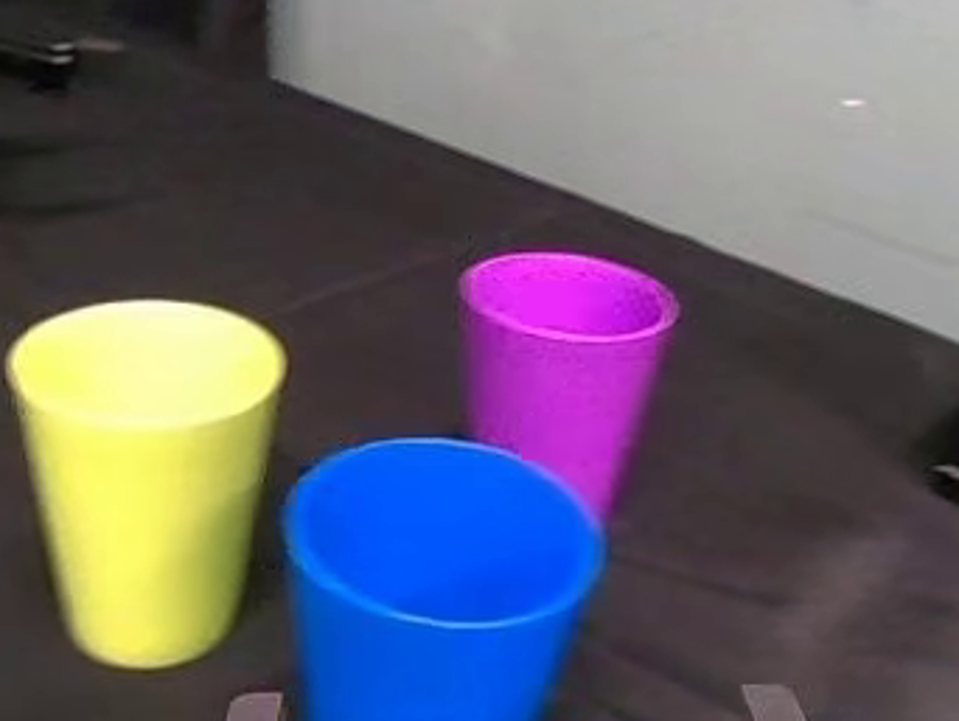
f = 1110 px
Query: I'd like to know the width of the yellow-green cup near (141, 396).
Result: Approximately 5 centimeters.
Query: From the image, estimate how long the yellow-green cup near (141, 396) really is.
Result: Approximately 10 centimeters.
Query: Camera-to-yellow-green cup near (141, 396) range?
Result: Approximately 30 centimeters.
Query: Can you tell how far the purple cup near (528, 391) is from the camera?
Result: Approximately 32 centimeters.
Query: how far apart the blue cup near (447, 559) and the yellow-green cup near (141, 396)
Result: Approximately 10 centimeters.
